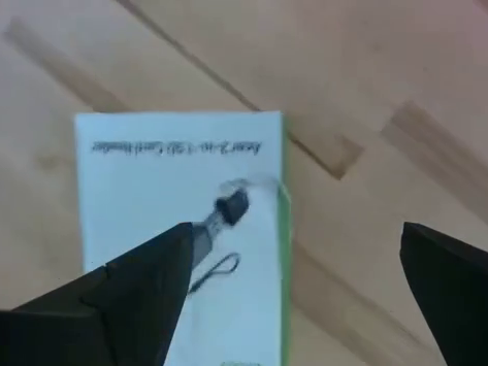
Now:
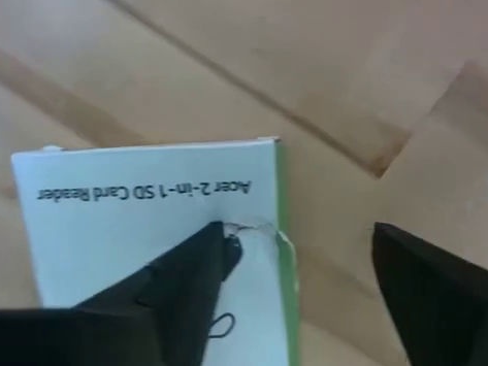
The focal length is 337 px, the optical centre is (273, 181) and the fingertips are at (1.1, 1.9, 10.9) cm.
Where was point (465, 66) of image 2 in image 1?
[406, 102]
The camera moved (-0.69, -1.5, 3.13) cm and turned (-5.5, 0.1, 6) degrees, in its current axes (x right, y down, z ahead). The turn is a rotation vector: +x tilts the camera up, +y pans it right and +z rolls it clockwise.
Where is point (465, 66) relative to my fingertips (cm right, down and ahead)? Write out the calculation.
In image 1: (406, 102)
Lens distortion: small
Corrected for the turn = (406, 102) rotated by (5.5, -0.1, -6) degrees = (398, 53)
Disparity in x = 398 - 465 = -67 px
Pixels from centre = 398 - 273 = 125 px
Depth = (focal length * move right - pixels from centre * move ahead) / disparity = (337 * (-0.69) - 125 * 3.13) / (-67) = (-232.53 - 391.25) / (-67) = -623.78 / (-67) = 9.3 cm
Right of the camera = (x - centre x) * depth / focal length = (465 - 273) * 9.3 / 337 = 5.3 cm
Down from the camera = (y - centre y) * depth / focal length = (66 - 181) * 9.3 / 337 = -3.2 cm
Offset = (right, down, depth) - fingertips = (5.3, -3.2, 9.3) - (1.1, 1.9, 10.9) = (4.2, -5.1, -1.6) cm
Is that point where the fingertips would close? no
